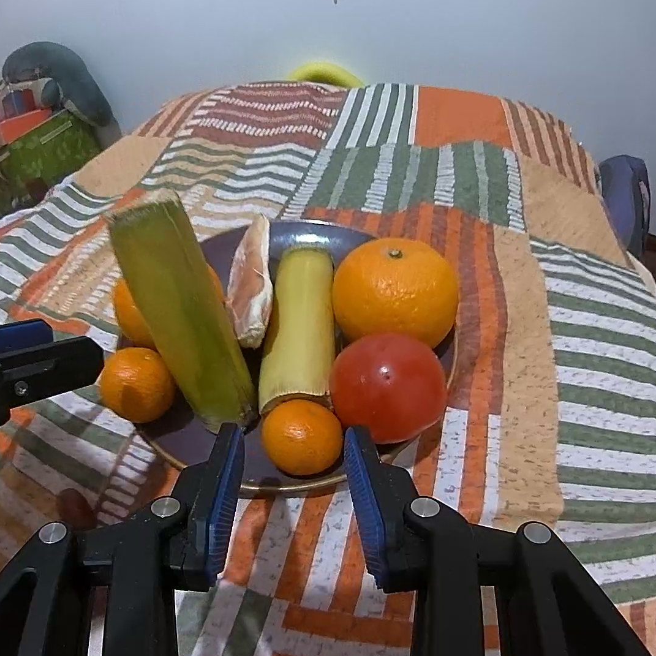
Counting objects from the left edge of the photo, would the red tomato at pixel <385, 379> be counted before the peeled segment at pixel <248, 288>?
no
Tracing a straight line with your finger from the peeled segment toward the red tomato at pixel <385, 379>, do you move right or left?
right
